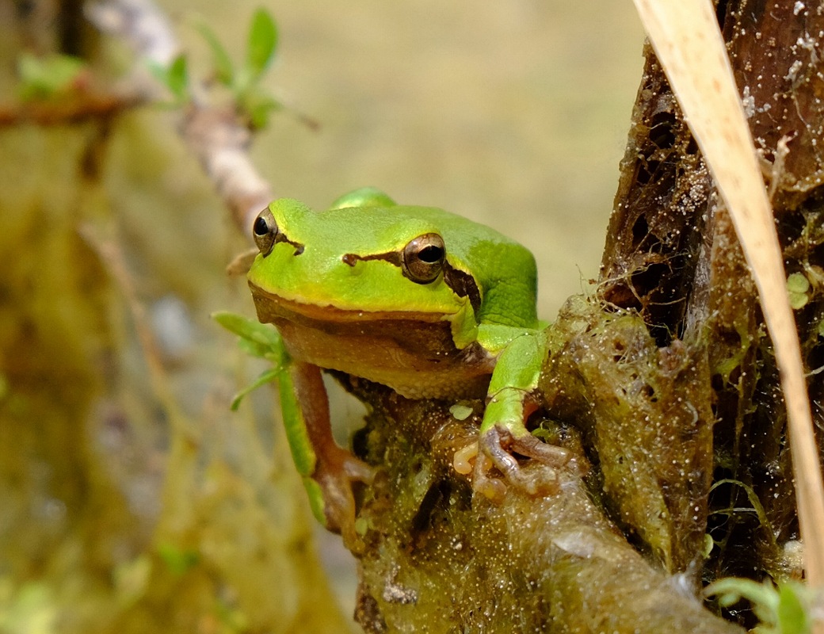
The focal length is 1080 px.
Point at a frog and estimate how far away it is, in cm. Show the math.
Location: (400, 330)
Opposite edges: (262, 211), (556, 467)
Apparent span = √((556 - 262)² + (467 - 211)²) = 390 px
Physical span ≈ 3.2 cm
Depth = focal length × physical span / apparent span = 1080 × 3.2 / 390 = 8.9 cm
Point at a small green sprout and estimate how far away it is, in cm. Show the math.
Location: (248, 69)
Opposite edges: (254, 12), (254, 128)
Apparent span = 128 - 12 = 116 px
Physical span ≈ 1.6 cm
Depth = focal length × physical span / apparent span = 1080 × 1.6 / 116 = 14.9 cm
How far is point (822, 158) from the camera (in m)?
0.07
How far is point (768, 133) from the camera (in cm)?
7.3
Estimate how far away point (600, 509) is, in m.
0.08
